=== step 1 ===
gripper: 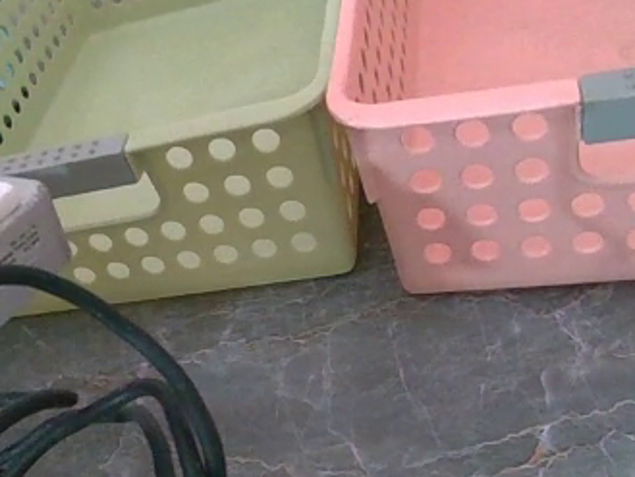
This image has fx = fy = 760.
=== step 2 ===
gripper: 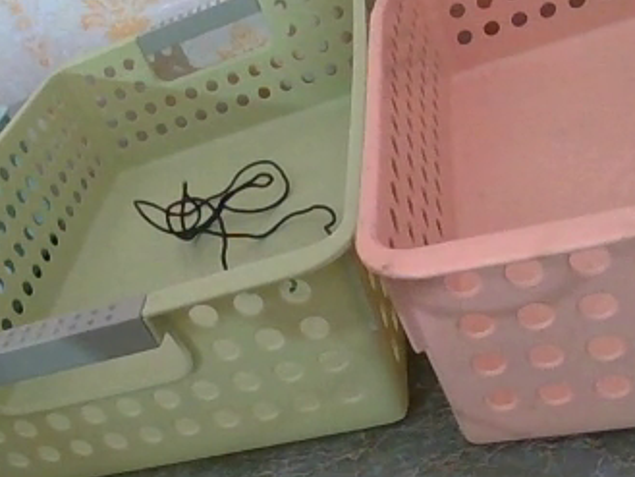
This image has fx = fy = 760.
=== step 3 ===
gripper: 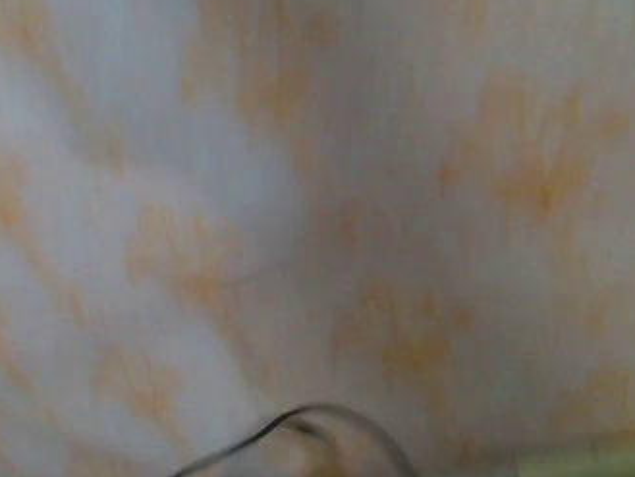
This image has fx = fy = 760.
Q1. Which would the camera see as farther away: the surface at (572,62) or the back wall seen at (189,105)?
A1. The back wall seen at (189,105).

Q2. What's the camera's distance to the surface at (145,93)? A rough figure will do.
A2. 266 mm.

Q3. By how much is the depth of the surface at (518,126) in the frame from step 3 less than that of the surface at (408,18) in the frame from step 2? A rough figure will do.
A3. 129 mm.

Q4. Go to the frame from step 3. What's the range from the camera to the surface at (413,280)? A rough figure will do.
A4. 290 mm.

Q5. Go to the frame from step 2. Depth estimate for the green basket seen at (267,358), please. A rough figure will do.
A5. 233 mm.

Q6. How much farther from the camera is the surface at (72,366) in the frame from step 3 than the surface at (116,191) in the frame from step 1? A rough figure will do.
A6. 121 mm.

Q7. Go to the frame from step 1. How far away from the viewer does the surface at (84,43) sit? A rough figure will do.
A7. 497 mm.

